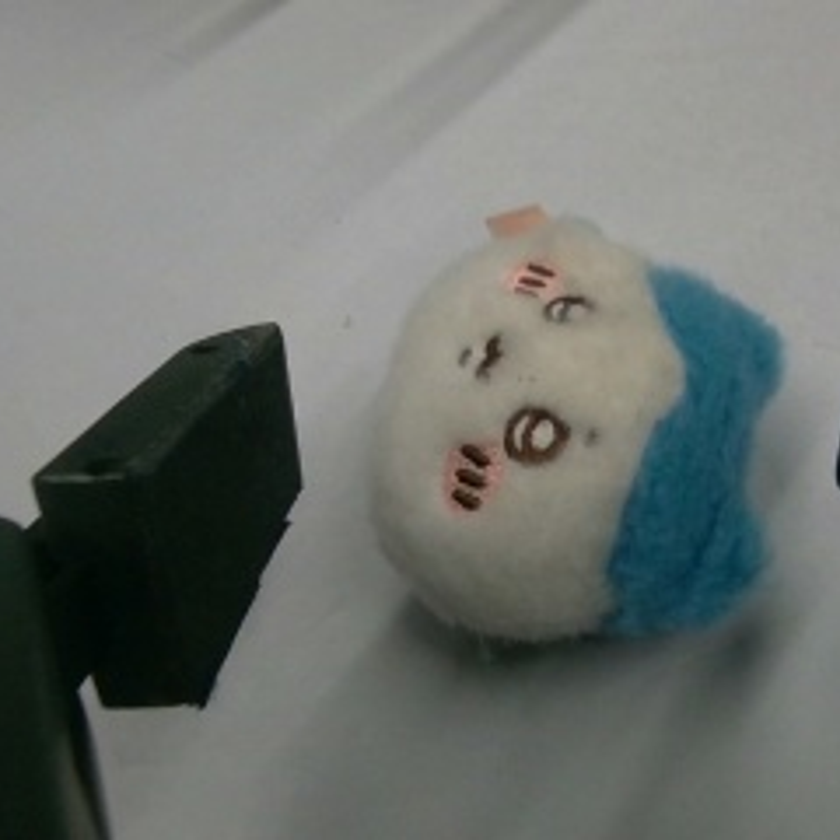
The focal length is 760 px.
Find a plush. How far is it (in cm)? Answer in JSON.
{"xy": [579, 386], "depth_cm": 9.5}
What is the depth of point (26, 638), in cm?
5.8
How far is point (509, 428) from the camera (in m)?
0.10
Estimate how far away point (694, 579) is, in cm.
9.9
